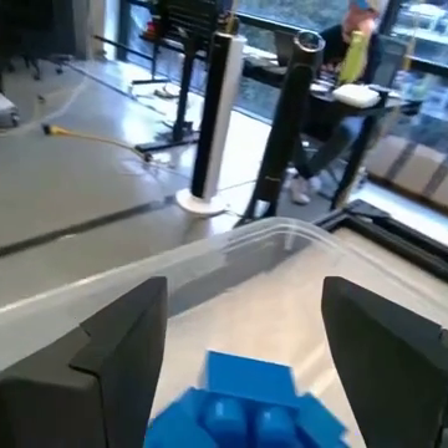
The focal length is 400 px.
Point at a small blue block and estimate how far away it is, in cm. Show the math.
Location: (224, 412)
Edge pixels: (204, 421), (245, 421)
Apparent span = 245 - 204 = 41 px
Actual span ~ 2.6 cm
Depth = focal length * actual span / apparent span = 400 * 2.6 / 41 = 25.4 cm
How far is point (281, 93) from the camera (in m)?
1.774
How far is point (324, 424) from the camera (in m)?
0.288
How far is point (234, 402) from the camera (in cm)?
26.2
